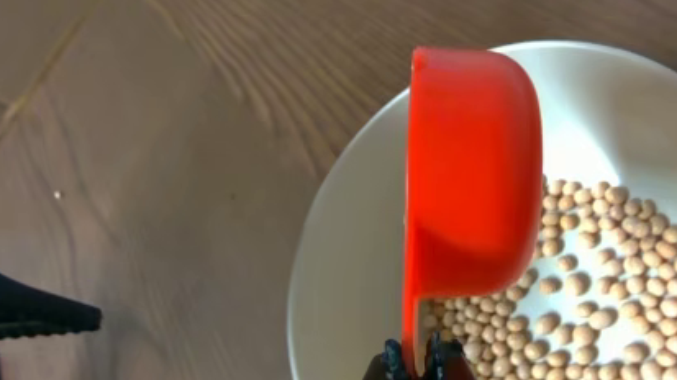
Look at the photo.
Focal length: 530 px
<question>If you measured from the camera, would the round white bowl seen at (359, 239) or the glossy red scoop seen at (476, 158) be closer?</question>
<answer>the glossy red scoop</answer>
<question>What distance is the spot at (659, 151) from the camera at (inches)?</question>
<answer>6.7 inches</answer>
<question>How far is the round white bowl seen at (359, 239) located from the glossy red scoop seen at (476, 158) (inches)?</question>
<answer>5.4 inches</answer>
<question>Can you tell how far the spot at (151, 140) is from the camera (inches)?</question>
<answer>21.7 inches</answer>
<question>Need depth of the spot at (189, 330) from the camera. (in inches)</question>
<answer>16.1 inches</answer>
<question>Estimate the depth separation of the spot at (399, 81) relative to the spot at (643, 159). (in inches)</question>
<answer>7.3 inches</answer>
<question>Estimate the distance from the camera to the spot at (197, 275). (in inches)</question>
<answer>16.8 inches</answer>
